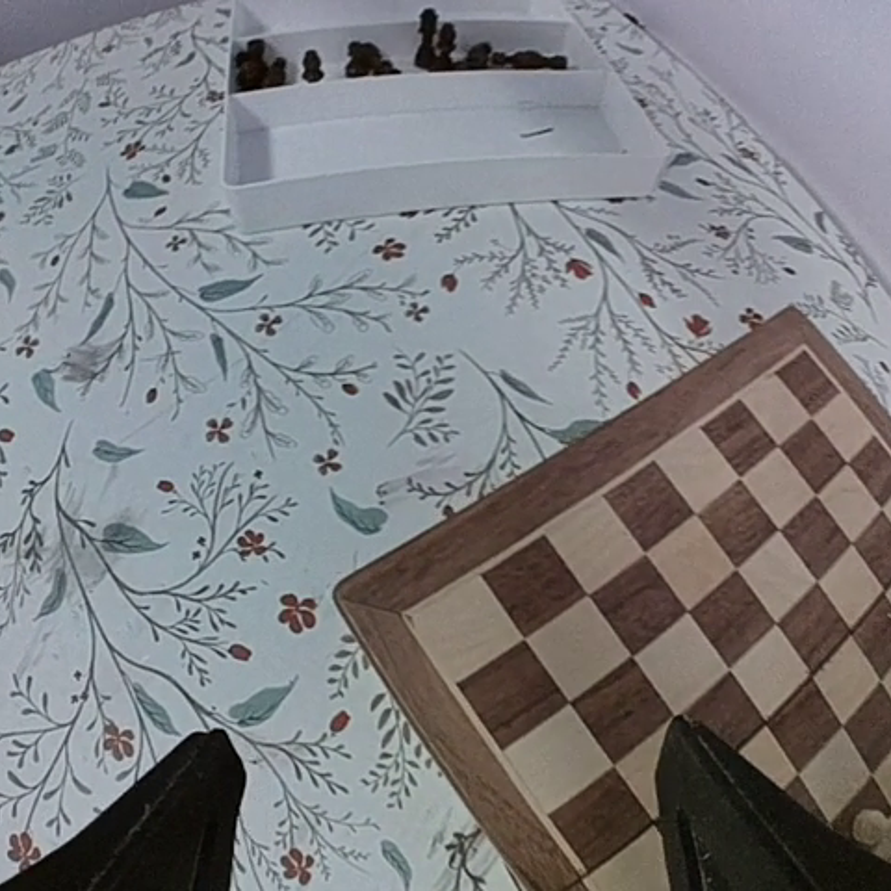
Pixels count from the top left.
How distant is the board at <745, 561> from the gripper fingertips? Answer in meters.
That's about 0.197m.

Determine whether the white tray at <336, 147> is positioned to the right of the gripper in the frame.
no

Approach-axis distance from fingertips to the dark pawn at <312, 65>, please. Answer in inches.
About 14.6in.

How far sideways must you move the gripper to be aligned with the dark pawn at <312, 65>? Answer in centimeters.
Probably 8.2cm to the left.

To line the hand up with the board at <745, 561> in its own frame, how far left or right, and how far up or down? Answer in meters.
Move the gripper 0.129m to the right and 0.062m down.

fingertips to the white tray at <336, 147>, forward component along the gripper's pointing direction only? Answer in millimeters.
350mm.

